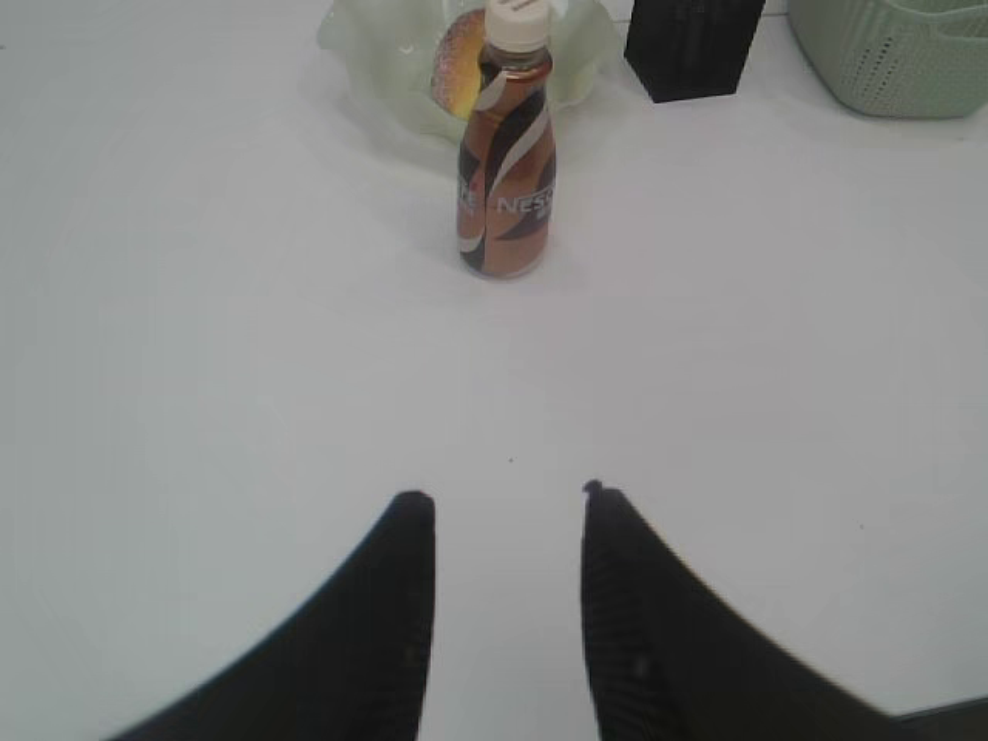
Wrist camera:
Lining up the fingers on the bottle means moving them 0.4 cm right and 2.7 cm up.
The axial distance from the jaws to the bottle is 31.5 cm.
